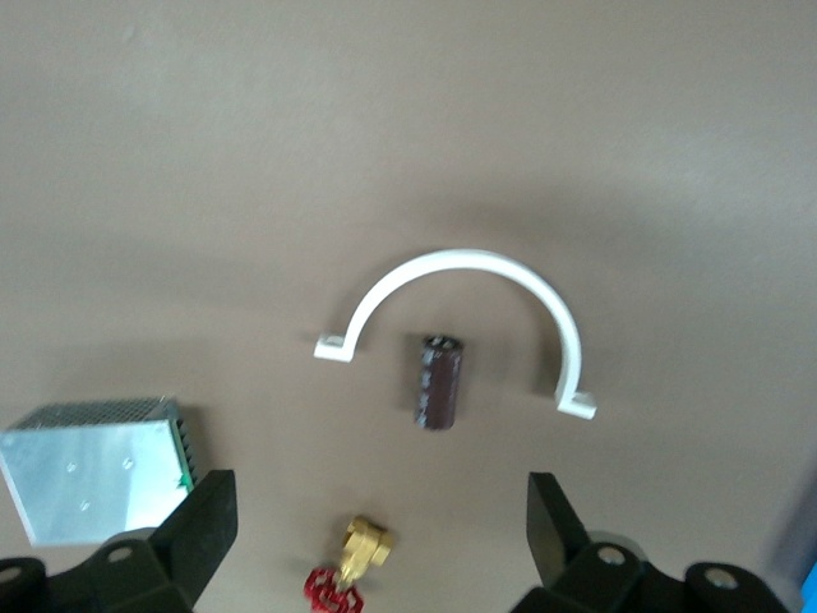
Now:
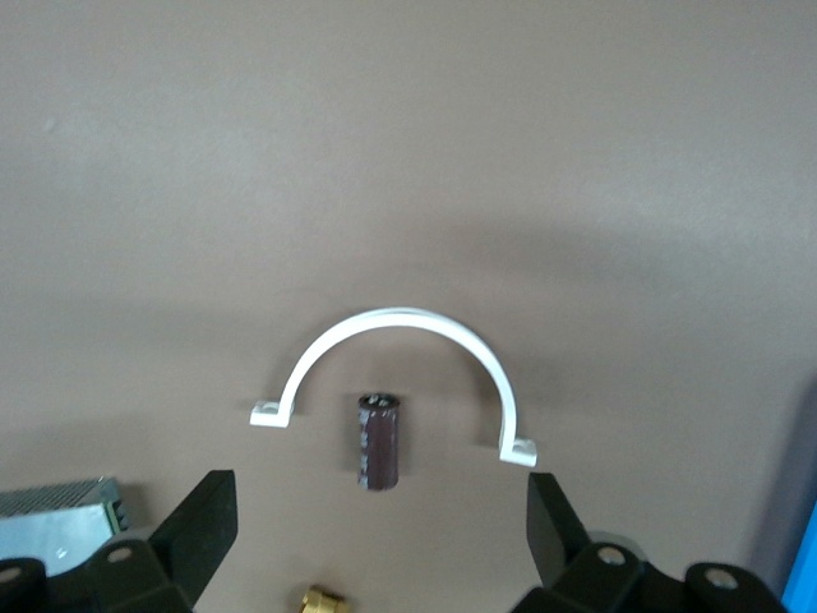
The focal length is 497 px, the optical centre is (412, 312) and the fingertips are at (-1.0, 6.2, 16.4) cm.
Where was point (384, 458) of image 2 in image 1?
[443, 400]
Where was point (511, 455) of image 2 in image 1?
[569, 406]
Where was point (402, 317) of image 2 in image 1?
[474, 259]
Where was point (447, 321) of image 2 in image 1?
[518, 265]
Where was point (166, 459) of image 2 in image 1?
[227, 384]
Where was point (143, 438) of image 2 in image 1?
[206, 362]
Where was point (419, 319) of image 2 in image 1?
[490, 262]
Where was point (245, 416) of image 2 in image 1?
[309, 348]
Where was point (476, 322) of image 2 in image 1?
[547, 269]
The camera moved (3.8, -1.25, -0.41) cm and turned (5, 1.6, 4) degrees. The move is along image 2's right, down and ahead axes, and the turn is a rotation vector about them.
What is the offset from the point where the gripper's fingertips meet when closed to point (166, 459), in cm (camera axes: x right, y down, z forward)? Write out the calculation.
Match in image 1: (227, 384)
Lens distortion: small
Corrected for the turn = (227, 384) rotated by (-5, -1.6, -4) degrees = (215, 444)
Shift in x = 215 - 166 = 49 px
Pixels from centre = 215 - 412 = -197 px
Depth = (focal length × move right - pixels from centre × move ahead) / shift = (497 × 3.8 - (-197) × (-0.41)) / 49 = (1888.6 - 80.77) / 49 = 1807.83 / 49 = 36.9 cm
Right of the camera ≈ -18.5 cm
Down from the camera ≈ 11.0 cm
From the fingertips = (right, down, depth) - fingertips = (-18.5, 11.0, 36.9) - (-1.0, 6.2, 16.4) = (-17.5, 4.8, 20.5) cm
Between the fingers? no
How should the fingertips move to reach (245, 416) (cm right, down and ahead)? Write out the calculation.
Match in image 1: (309, 348)
Lens distortion: small
Corrected for the turn = (309, 348) rotated by (-5, -1.6, -4) degrees = (298, 400)
Shift in x = 298 - 245 = 53 px
Pixels from centre = 298 - 412 = -114 px
Depth = (focal length × move right - pixels from centre × move ahead) / shift = (497 × 3.8 - (-114) × (-0.41)) / 53 = (1888.6 - 46.74) / 53 = 1841.86 / 53 = 34.8 cm
Right of the camera = (x - centre x) × depth / focal length = (245 - 412) × 34.8 / 497 = -11.7 cm
Down from the camera = (y - centre y) × depth / focal length = (416 - 312) × 34.8 / 497 = 7.3 cm
From the fingertips = (right, down, depth) - fingertips = (-11.7, 7.3, 34.8) - (-1.0, 6.2, 16.4) = (-10.7, 1.1, 18.4) cm
Between the fingers? no
